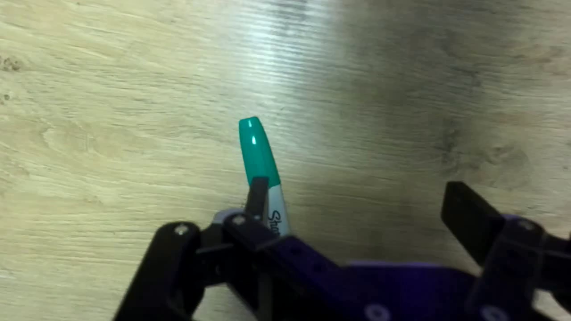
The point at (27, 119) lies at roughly 24.9 cm from the camera.
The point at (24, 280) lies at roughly 25.9 cm from the camera.
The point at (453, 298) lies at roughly 8.4 cm from the camera.
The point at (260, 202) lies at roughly 13.1 cm from the camera.
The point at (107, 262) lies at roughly 25.7 cm from the camera.
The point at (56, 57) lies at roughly 24.5 cm from the camera.
